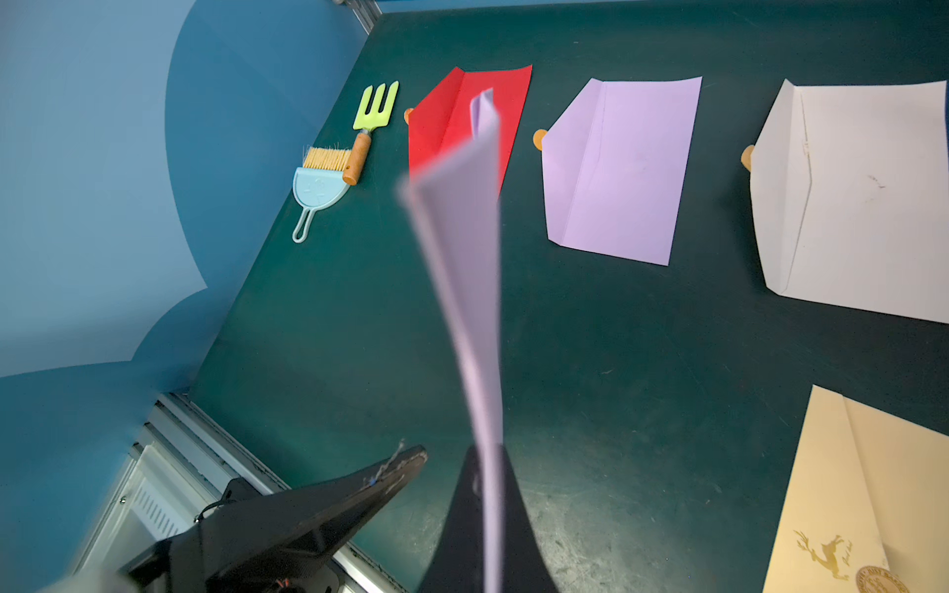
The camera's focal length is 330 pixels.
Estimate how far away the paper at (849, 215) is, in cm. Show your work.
Real size ≈ 22.2 cm
Edges: (849, 86), (849, 306)
Apparent size = 306 - 86 = 220 px
Depth = focal length · real size / apparent size = 330 · 22.2 / 220 = 33.3 cm
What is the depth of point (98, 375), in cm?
45.3
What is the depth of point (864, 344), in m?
0.279
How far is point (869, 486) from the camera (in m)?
0.254
